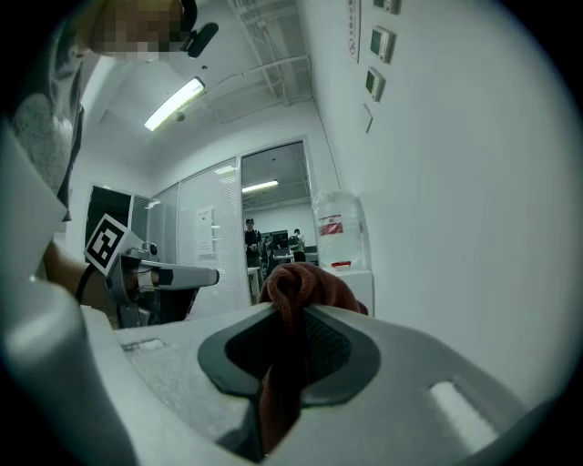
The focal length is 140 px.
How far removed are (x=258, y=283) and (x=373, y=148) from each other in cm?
232.7

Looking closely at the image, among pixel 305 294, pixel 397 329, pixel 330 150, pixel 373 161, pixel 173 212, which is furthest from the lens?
pixel 173 212

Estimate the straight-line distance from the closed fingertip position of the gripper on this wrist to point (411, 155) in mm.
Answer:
446

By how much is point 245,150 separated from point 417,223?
82.59 inches

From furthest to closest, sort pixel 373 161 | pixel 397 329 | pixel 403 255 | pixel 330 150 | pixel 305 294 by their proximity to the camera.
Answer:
pixel 330 150 > pixel 373 161 > pixel 403 255 > pixel 305 294 > pixel 397 329

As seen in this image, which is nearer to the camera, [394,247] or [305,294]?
[305,294]

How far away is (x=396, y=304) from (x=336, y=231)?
0.450 m

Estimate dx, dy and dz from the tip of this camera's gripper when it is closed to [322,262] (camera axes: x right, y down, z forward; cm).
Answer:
(19.5, 13.2, 74.4)

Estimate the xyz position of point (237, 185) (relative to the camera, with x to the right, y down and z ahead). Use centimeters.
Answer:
(-74.9, -64.8, 172.4)

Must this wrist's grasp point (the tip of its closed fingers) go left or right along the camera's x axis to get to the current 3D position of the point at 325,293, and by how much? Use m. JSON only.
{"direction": "right", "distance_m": 0.033}

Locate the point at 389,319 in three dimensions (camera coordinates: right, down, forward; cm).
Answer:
(42.7, 38.0, 48.1)

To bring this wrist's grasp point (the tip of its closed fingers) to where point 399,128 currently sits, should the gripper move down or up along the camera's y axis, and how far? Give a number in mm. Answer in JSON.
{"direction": "up", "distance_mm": 352}

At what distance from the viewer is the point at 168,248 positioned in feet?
6.327

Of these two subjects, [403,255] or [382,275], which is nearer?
[403,255]

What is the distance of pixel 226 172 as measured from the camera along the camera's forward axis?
178.1 cm

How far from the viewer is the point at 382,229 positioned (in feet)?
1.756

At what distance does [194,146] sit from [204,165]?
2.103 feet

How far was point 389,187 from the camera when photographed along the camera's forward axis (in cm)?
42.4

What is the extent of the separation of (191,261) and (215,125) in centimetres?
240.9

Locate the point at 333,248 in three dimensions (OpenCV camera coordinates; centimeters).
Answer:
(22.8, 8.7, 75.3)

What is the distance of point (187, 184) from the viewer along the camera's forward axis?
1935mm

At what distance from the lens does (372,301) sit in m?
0.639

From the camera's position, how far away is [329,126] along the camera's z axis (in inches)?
44.83

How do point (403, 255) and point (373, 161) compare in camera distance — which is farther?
point (373, 161)

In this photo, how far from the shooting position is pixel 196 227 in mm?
1807

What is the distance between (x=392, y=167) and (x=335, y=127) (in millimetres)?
858

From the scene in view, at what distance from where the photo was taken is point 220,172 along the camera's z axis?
180.3 cm
